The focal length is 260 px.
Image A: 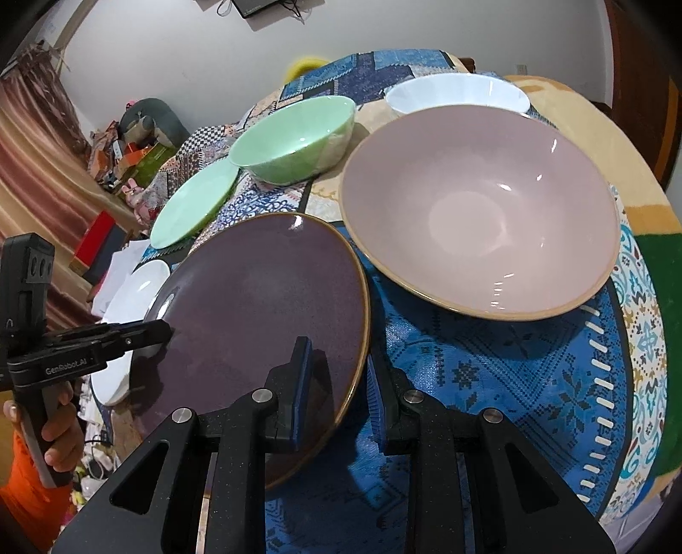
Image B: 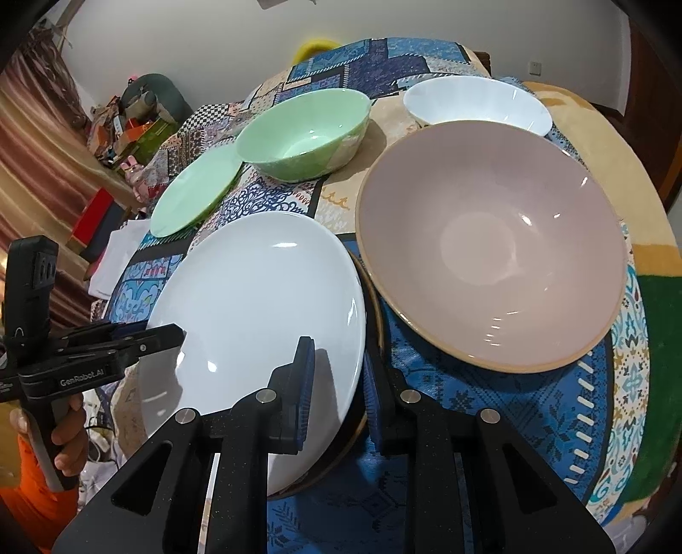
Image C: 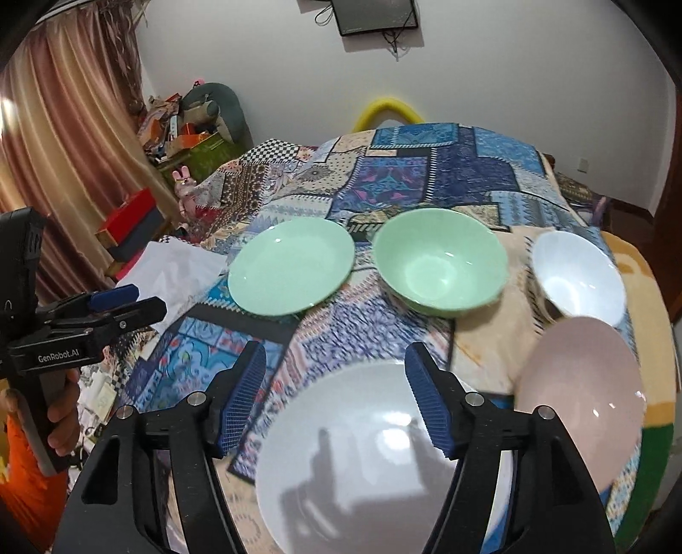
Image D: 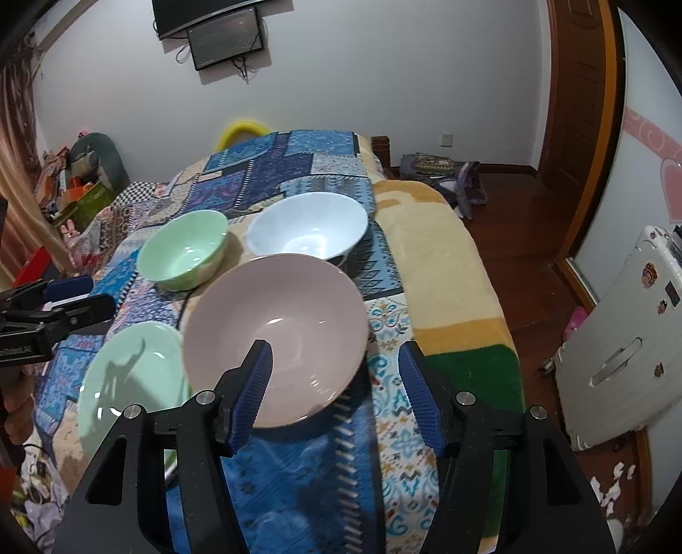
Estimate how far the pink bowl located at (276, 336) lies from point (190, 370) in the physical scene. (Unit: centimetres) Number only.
9.4

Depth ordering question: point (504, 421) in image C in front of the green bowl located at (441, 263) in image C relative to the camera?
Yes

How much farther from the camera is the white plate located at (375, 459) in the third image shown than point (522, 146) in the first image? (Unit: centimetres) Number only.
5.4

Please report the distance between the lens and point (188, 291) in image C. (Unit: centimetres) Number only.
62.3

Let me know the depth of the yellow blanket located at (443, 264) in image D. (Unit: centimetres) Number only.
26.3

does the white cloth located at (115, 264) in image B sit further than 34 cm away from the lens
Yes

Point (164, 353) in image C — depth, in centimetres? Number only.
32.6

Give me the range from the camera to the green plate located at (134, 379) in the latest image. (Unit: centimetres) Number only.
22.1

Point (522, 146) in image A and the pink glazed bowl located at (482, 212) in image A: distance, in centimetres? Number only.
6.0

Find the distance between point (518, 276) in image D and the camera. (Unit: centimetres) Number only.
100.2

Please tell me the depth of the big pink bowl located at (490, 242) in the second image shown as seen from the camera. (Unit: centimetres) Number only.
15.1

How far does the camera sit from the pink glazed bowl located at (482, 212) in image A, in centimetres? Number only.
15.2

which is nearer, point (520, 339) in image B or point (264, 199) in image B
point (520, 339) in image B

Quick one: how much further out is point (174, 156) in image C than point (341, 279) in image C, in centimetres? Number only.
92.2

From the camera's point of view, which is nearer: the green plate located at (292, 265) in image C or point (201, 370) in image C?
point (201, 370) in image C

